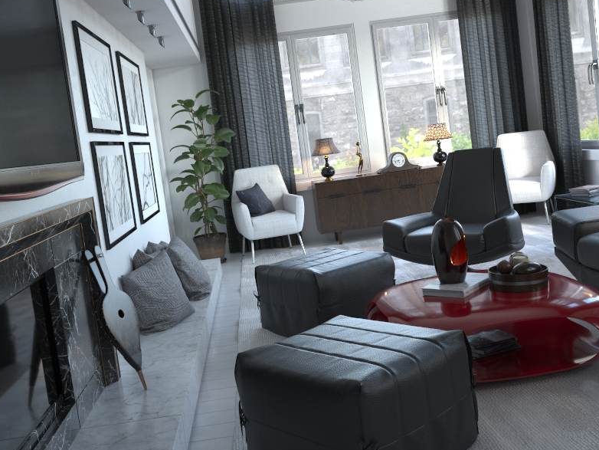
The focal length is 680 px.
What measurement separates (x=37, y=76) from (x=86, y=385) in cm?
114

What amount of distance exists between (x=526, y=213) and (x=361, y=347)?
16.8ft

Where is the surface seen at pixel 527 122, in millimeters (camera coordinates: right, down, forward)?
(2260, -1021, 6784)

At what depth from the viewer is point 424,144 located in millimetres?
6842

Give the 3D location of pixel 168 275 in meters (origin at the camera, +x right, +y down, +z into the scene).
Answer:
(-0.71, 0.27, 3.67)

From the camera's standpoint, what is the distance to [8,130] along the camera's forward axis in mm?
1757

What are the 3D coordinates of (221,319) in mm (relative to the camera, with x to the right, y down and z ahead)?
(-482, 582, 4218)

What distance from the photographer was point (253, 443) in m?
2.20

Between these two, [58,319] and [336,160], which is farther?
[336,160]

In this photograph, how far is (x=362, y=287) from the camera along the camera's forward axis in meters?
3.55

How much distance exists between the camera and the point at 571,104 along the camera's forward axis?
606 cm

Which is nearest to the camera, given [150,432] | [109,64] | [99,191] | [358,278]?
[150,432]

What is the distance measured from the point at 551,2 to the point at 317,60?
2187mm

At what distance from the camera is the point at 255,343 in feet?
11.9

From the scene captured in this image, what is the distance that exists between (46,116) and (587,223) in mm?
2867

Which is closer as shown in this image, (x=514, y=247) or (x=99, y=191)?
(x=99, y=191)

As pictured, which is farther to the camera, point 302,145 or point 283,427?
point 302,145

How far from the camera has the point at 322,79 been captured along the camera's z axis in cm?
669

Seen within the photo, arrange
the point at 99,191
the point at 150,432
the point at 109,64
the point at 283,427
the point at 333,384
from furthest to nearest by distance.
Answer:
the point at 109,64 → the point at 99,191 → the point at 150,432 → the point at 283,427 → the point at 333,384

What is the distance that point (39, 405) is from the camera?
2108 millimetres

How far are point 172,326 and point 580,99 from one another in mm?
4493

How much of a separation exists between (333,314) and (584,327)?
45.4 inches

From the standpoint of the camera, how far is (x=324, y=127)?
6746 millimetres
